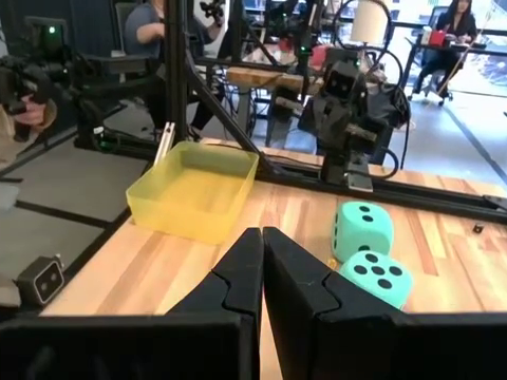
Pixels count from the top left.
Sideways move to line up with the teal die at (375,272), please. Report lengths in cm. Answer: right by 16.5
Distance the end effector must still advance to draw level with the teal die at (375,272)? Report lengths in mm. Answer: 271
